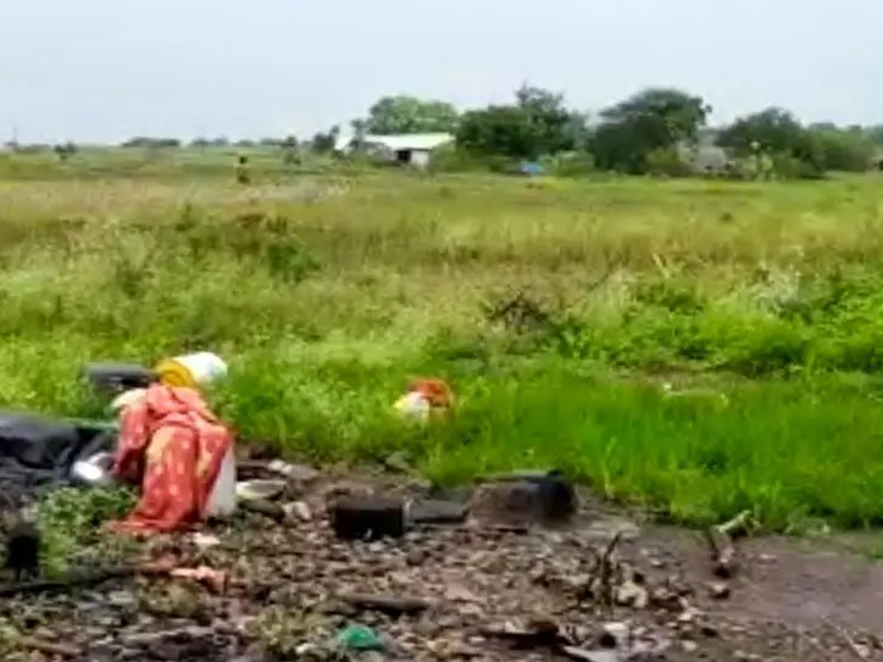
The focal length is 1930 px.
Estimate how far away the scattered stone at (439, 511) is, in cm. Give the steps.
Endpoints: (408, 511), (469, 511)
Real span ~ 26.1 cm
Apparent span = 469 - 408 = 61 px
Distance = focal length * real span / apparent span = 1930 * 26.1 / 61 = 825.8 cm
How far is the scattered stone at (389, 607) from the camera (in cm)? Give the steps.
Endpoints: (341, 601), (429, 608)
Real span ~ 31.0 cm
Apparent span = sqrt((429 - 341)**2 + (608 - 601)**2) = 88 px
Distance = focal length * real span / apparent span = 1930 * 31.0 / 88 = 679.9 cm
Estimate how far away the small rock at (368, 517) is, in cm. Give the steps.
Endpoints: (329, 517), (407, 517)
Real span ~ 31.9 cm
Apparent span = 407 - 329 = 78 px
Distance = focal length * real span / apparent span = 1930 * 31.9 / 78 = 789.3 cm
